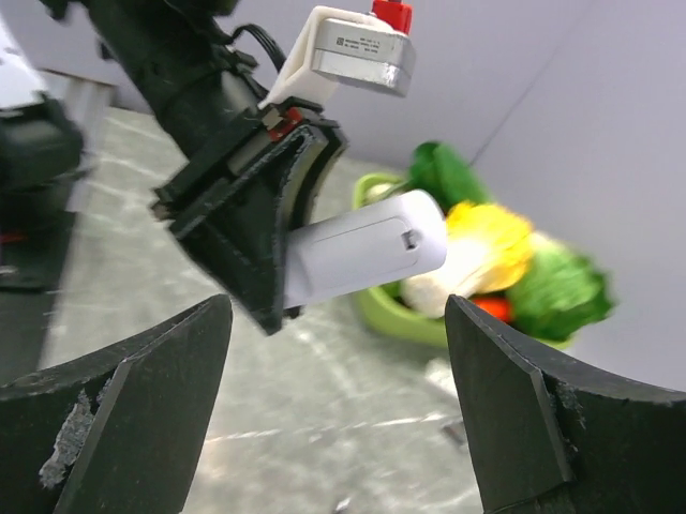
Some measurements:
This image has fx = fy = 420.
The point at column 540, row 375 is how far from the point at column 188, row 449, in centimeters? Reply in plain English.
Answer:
My estimate is 9.1 cm.
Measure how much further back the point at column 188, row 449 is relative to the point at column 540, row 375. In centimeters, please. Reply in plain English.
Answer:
I'd say 3.3 cm.
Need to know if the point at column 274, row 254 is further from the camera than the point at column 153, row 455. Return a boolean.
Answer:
true
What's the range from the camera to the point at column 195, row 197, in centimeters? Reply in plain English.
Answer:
The point at column 195, row 197 sits about 22.8 cm away.
